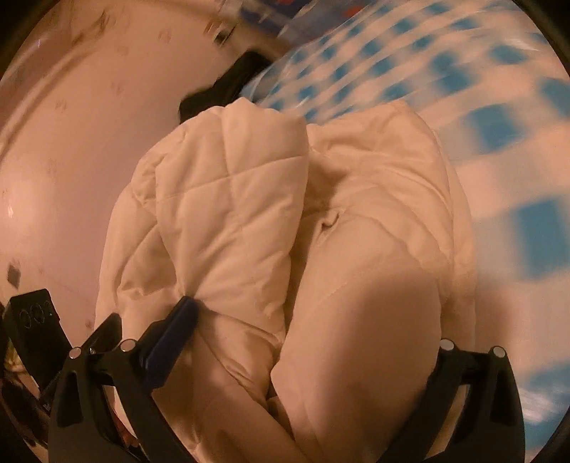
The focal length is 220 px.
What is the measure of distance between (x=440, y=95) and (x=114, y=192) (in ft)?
3.489

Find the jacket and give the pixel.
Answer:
(271, 221)

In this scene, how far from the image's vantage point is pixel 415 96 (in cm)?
21.2

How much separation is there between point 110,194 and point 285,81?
2.691 ft

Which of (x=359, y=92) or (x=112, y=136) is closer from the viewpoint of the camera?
(x=359, y=92)

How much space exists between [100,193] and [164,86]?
2.117 feet

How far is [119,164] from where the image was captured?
2.369 feet

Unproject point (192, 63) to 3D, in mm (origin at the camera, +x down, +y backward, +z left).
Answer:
(-1007, -874, 534)

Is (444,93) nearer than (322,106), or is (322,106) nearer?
(444,93)

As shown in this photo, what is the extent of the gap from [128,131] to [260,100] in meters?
0.667

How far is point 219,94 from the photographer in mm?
715

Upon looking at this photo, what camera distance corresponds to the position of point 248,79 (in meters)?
0.685

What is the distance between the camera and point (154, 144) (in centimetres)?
80.7

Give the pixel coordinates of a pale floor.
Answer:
[71,160]

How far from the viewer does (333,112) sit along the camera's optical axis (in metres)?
0.381

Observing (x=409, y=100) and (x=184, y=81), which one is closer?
(x=409, y=100)

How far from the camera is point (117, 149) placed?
0.714 m

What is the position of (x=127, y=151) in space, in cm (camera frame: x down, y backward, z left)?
(-39.0, -74.0, 71.6)

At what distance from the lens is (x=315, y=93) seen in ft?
1.550
